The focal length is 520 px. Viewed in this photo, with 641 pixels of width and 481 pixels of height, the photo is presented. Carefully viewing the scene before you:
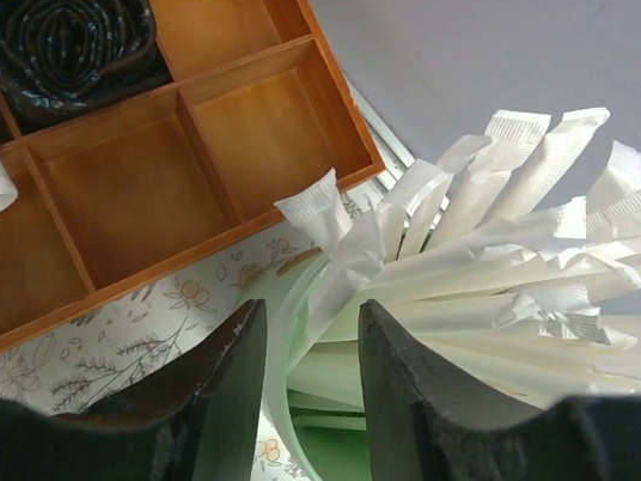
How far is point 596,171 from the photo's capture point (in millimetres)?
285

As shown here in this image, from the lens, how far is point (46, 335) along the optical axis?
290 mm

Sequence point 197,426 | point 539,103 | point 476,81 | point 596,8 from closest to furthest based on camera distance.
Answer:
point 197,426, point 596,8, point 539,103, point 476,81

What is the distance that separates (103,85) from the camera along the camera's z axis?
251mm

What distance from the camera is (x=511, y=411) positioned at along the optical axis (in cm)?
7.3

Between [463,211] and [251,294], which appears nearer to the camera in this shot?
[463,211]

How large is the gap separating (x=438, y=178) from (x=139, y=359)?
23.6 centimetres

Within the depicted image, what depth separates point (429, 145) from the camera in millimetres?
383

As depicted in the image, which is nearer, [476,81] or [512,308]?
[512,308]

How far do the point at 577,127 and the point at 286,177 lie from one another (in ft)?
0.702

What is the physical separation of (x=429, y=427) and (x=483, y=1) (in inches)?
10.23

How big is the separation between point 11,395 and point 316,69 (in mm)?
256

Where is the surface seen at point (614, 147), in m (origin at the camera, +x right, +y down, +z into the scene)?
(0.084, -0.027, 0.149)

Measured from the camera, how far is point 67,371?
0.955 ft

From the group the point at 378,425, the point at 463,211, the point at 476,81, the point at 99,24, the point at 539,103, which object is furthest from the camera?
the point at 476,81

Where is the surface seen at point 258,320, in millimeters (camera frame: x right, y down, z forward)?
(-15, 20, 129)

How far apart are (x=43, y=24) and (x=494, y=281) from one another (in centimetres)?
23.2

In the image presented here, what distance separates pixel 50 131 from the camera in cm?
25.3

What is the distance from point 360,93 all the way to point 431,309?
268mm

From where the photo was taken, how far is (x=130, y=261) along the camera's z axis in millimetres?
301

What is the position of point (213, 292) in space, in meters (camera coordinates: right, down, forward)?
(-0.066, 0.032, 0.318)

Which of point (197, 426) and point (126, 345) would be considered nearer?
point (197, 426)

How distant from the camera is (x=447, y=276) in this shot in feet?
0.492
